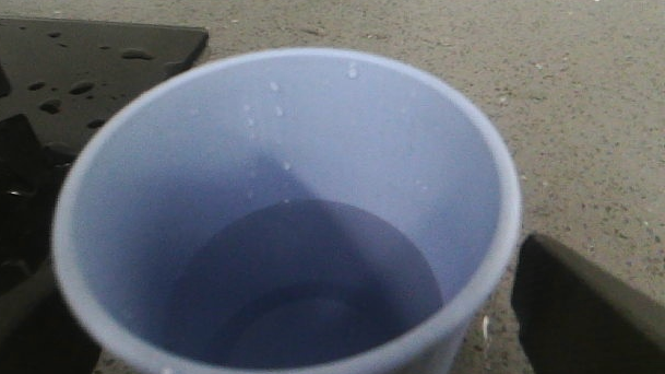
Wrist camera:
Query: Distance of the cup from the gripper fingertips (cm)?
Result: 3.7
